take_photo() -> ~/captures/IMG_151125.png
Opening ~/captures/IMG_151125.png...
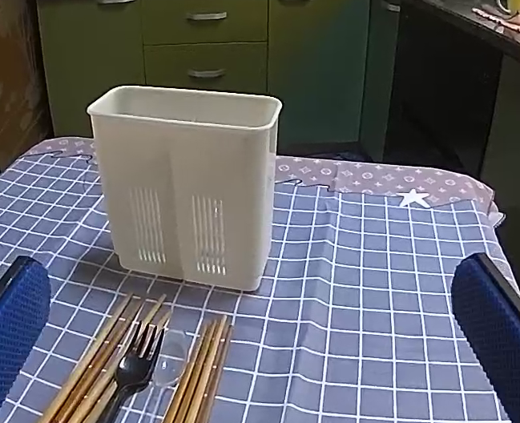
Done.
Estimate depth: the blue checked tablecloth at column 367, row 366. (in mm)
355 millimetres.
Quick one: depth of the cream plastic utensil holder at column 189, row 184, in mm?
368 millimetres.
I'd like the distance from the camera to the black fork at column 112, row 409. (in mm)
316 millimetres.
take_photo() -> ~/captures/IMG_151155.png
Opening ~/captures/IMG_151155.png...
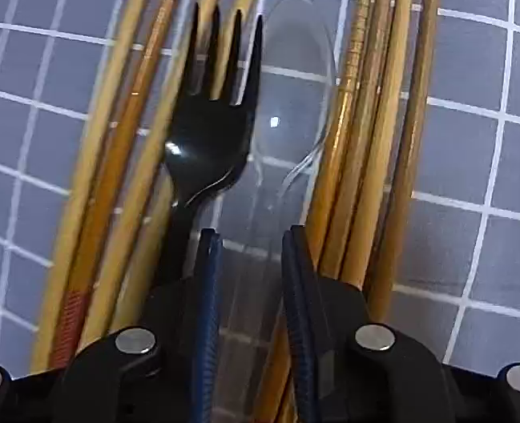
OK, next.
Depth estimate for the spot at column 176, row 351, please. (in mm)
85 millimetres.
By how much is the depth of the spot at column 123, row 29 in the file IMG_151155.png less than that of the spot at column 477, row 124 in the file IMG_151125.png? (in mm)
944 millimetres.
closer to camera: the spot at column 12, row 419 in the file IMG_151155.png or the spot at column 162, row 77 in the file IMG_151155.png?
The spot at column 12, row 419 in the file IMG_151155.png.
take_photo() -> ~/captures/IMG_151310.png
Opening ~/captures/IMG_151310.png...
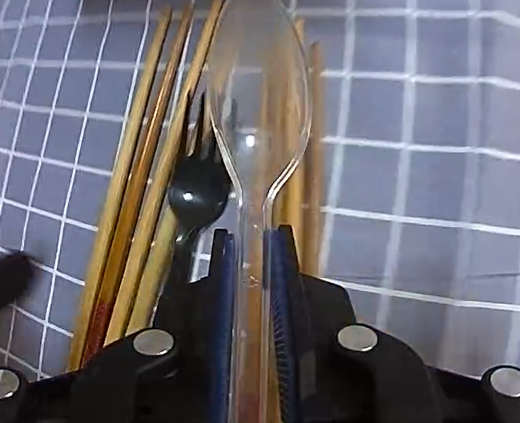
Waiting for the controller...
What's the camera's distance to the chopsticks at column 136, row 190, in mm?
227 millimetres.
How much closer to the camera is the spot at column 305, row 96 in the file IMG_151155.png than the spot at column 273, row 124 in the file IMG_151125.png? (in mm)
174 millimetres.
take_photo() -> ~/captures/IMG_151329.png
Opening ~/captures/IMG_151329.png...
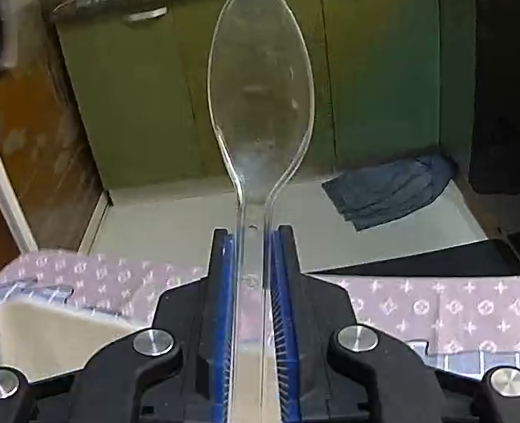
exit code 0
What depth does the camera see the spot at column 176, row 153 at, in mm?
1741 millimetres.
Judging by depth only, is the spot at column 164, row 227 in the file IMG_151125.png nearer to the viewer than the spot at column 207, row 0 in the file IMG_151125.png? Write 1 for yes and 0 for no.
1
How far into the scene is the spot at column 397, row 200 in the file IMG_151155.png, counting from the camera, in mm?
155 millimetres.
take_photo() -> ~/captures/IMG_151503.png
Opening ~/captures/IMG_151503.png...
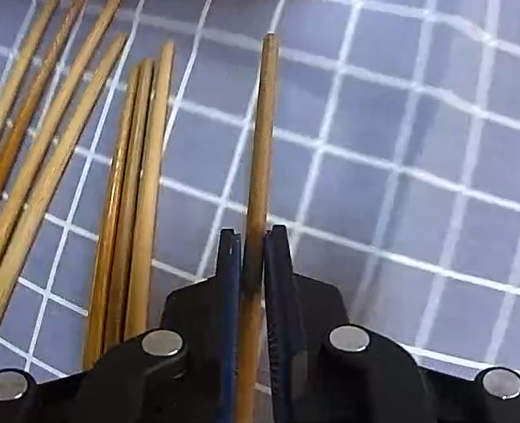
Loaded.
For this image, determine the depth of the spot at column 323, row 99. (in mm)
157 millimetres.
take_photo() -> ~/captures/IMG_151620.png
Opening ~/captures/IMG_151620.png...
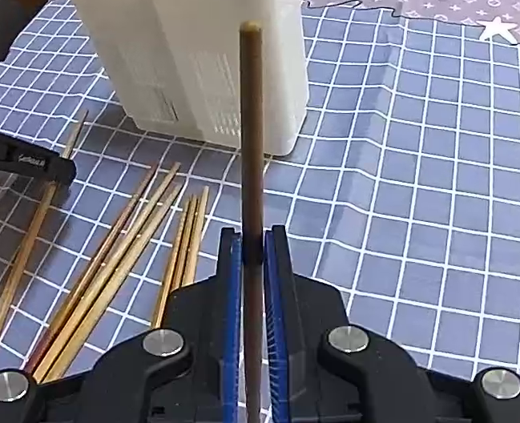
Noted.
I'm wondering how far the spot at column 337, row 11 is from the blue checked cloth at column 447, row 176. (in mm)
202 millimetres.
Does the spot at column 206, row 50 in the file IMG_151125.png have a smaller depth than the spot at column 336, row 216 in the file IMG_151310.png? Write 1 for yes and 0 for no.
0
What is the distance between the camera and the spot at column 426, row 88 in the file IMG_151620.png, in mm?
360 millimetres.
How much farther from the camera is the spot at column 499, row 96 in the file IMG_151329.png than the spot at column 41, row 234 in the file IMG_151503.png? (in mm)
1016 millimetres.
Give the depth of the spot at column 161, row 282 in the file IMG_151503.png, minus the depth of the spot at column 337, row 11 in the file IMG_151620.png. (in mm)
-265 millimetres.
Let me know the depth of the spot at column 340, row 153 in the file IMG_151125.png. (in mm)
2080 millimetres.
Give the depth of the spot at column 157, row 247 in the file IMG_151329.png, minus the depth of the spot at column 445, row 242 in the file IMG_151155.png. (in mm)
1484 millimetres.
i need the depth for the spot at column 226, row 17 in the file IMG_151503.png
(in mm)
163 millimetres.
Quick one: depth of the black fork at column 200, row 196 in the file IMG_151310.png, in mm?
212 millimetres.
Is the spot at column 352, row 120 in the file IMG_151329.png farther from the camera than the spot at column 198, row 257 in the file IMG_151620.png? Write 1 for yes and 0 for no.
1
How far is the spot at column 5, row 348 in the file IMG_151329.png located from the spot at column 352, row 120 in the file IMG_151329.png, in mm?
1609 millimetres.
